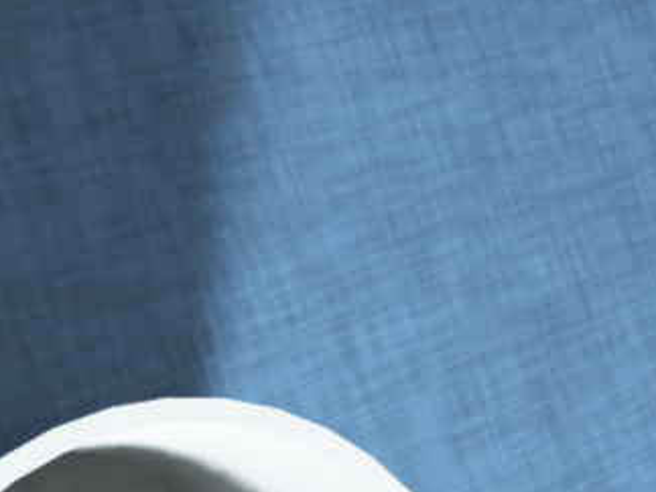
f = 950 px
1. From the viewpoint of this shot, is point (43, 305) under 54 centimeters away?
yes
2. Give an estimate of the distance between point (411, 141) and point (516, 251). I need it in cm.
4.3 centimeters
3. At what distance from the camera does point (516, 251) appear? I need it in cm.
27.0 centimeters
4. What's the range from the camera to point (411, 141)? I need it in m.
0.262 meters
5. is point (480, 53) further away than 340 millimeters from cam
no
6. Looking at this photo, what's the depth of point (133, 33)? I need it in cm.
23.7 centimeters
